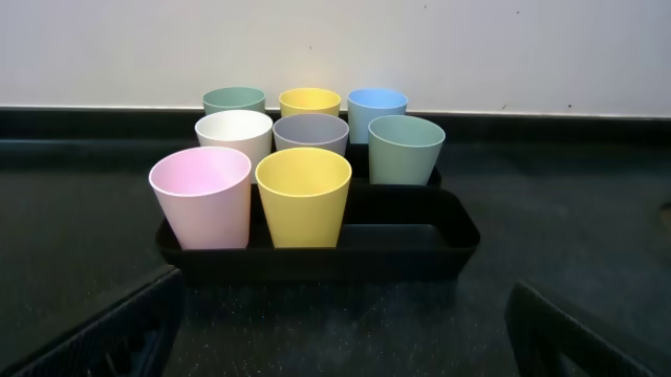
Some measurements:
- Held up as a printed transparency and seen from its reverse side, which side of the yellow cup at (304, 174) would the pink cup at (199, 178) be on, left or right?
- Right.
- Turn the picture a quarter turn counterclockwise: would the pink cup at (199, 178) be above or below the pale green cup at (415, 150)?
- Below.
